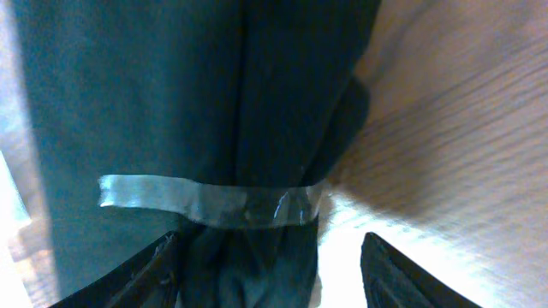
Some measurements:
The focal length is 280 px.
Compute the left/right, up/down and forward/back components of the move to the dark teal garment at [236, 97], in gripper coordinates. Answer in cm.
1.2 cm left, 4.8 cm up and 2.7 cm forward
